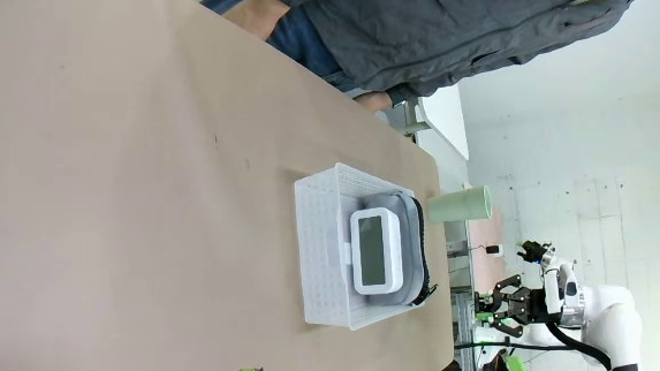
Is the pale-green cup's width under 5 centimetres? Reply YES or NO.
NO.
Estimate the camera's range to the small white box at column 330, row 195. Reply in plain English.
The camera depth at the small white box at column 330, row 195 is 52.3 centimetres.
Depth to the pale-green cup, please. Reply in plain English.
The pale-green cup lies at roughly 100.4 centimetres from the camera.
